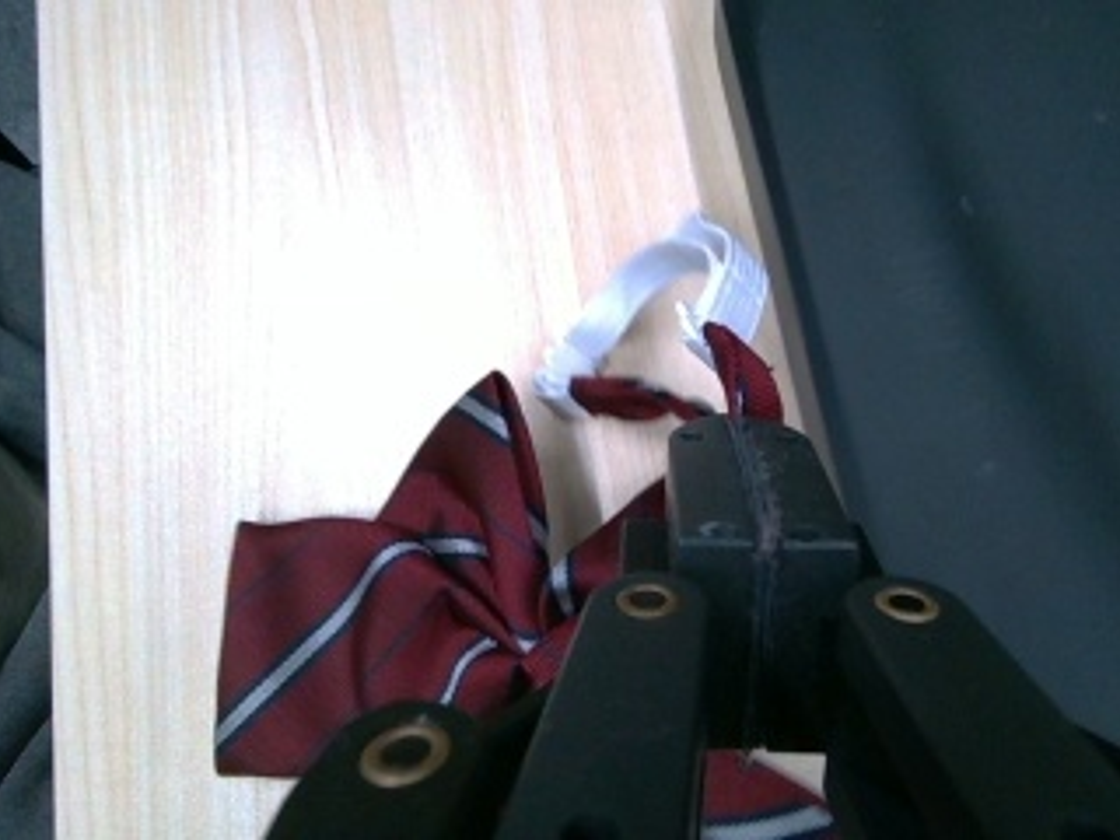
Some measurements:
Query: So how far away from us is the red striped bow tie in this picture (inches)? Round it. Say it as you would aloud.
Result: Seven inches
